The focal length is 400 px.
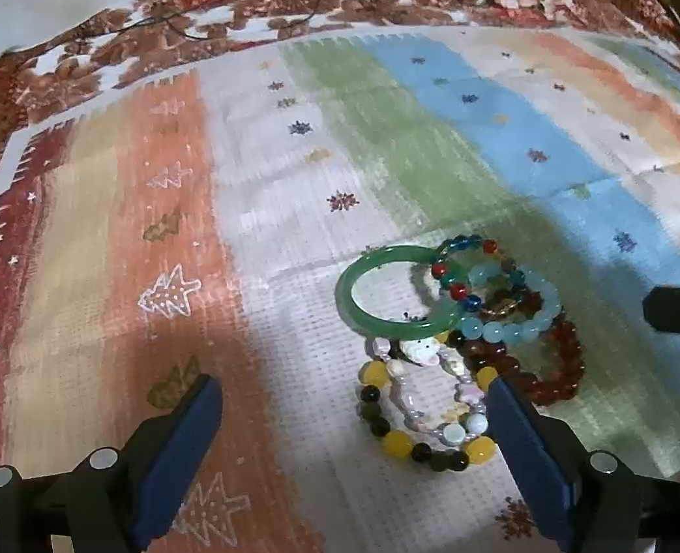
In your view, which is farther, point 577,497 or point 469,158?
point 469,158

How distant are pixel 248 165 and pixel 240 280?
0.123 metres

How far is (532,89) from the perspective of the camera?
1.344 ft

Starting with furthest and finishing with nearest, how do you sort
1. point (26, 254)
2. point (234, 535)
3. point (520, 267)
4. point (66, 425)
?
point (26, 254)
point (520, 267)
point (66, 425)
point (234, 535)

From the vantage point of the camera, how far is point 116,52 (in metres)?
0.548

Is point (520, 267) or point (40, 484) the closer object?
point (40, 484)

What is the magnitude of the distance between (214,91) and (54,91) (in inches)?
13.87

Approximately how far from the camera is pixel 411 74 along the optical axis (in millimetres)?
433

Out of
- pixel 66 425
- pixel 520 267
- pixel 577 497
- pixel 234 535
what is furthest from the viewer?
pixel 520 267

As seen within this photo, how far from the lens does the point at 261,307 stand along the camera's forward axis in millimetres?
232

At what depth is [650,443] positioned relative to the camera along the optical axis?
0.159 meters

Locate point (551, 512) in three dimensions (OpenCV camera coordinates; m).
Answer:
(0.043, 0.049, 0.064)

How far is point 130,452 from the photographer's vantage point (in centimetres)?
7.4

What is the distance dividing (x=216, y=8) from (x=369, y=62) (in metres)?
0.422

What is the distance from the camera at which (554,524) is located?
0.061 m

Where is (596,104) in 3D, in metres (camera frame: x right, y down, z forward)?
(0.319, -0.217, 0.393)

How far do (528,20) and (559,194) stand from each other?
24.52 inches

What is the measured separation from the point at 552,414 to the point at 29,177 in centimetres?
54.1

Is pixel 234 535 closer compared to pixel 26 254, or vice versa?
pixel 234 535

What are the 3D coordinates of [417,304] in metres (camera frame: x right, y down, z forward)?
(0.045, 0.017, 0.231)

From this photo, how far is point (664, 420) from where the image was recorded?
0.539ft

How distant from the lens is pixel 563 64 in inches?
18.84

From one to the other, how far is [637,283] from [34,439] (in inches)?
16.15
